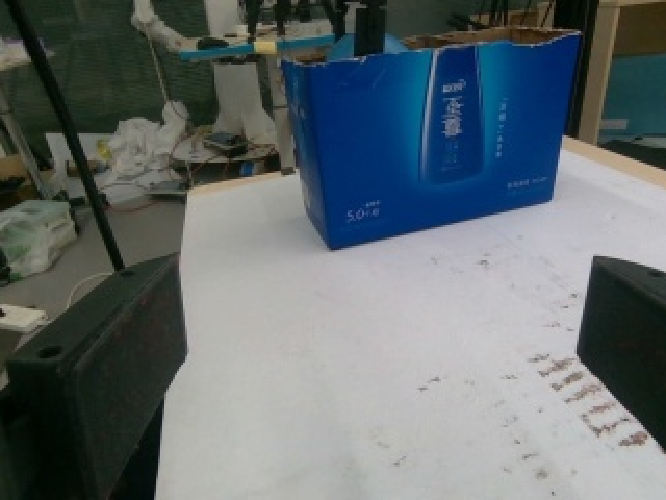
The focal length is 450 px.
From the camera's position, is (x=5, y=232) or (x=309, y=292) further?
(x=5, y=232)

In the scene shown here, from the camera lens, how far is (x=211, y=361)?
12.33 inches

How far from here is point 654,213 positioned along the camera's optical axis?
1.409ft

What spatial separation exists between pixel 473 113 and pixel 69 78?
131.06 inches

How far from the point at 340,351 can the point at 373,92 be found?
0.21m

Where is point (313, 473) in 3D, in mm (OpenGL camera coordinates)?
(-10, -114, -229)

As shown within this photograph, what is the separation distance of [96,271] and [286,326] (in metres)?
1.92

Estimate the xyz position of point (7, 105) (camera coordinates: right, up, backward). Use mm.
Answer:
(-1716, 763, -2387)

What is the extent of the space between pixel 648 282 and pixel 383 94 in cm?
32.2

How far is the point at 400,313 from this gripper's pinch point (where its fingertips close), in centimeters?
23.1

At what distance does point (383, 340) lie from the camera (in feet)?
1.02

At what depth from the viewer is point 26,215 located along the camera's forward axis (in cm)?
211.2

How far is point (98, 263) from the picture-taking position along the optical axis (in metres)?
2.06

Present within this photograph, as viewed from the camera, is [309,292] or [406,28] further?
[406,28]

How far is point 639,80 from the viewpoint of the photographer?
2.60 metres

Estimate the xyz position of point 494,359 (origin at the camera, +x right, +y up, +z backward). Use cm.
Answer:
(10.2, -6.9, -28.5)

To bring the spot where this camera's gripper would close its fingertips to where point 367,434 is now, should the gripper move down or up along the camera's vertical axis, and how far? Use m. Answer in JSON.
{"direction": "down", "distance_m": 0.094}

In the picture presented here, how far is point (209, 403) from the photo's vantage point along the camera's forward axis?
27.9 centimetres

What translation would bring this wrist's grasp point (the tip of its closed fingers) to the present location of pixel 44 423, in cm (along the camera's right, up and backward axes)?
(-4.8, -1.6, 5.3)

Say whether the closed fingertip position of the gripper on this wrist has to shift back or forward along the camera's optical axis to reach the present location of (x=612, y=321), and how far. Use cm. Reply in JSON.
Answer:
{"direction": "back", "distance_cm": 2.8}

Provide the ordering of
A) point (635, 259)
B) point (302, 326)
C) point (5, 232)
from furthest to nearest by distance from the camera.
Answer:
point (5, 232) → point (635, 259) → point (302, 326)

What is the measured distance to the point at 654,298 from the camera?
0.07 meters

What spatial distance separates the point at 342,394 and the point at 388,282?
0.12 metres

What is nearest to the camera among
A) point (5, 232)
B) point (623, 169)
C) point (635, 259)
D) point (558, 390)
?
point (558, 390)

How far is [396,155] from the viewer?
399 millimetres

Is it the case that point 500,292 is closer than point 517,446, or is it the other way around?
point 517,446

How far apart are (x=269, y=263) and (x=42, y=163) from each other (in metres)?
3.16
